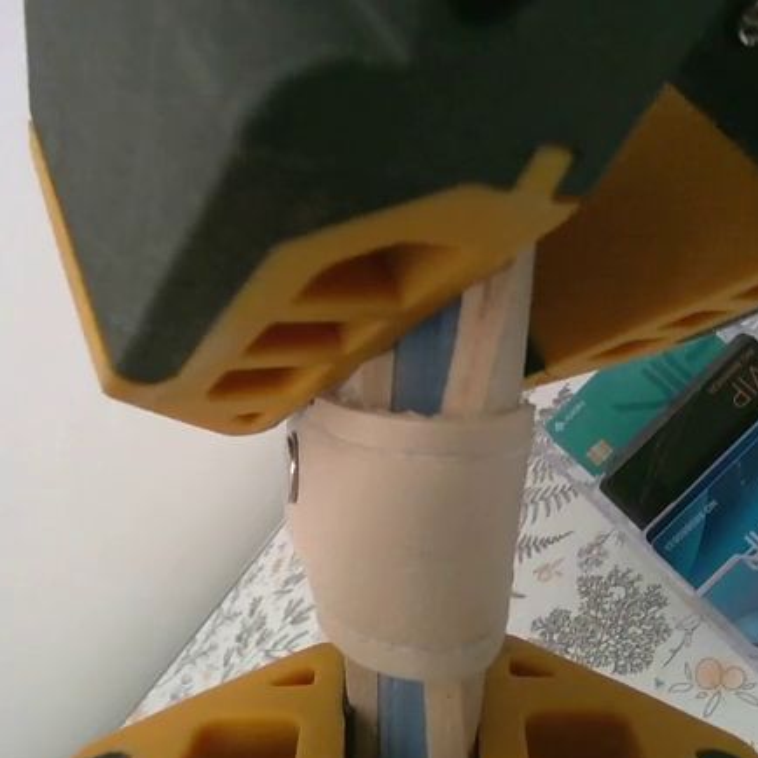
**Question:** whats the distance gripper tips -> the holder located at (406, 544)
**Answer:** It's 4.2 cm.

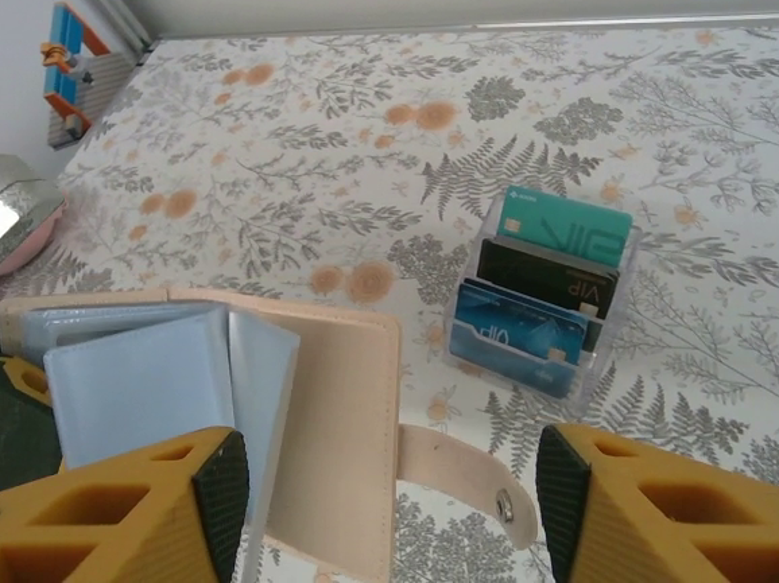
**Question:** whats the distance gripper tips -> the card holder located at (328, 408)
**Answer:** It's 11.6 cm.

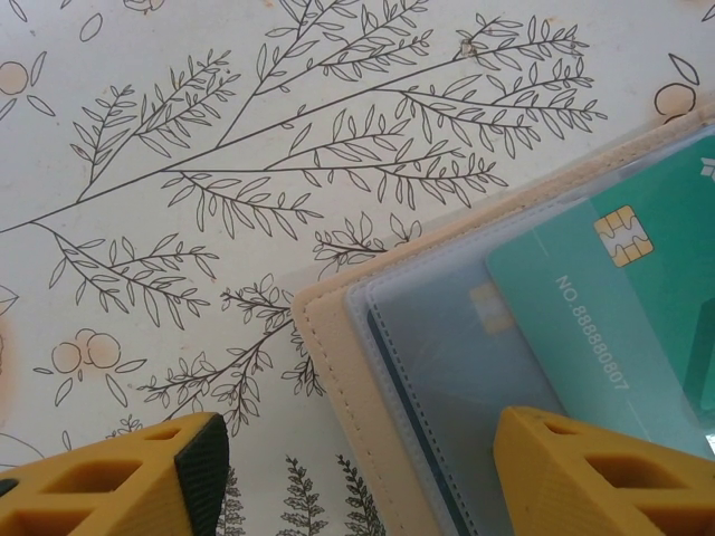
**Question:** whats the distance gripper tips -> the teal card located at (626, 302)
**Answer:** It's 6.3 cm.

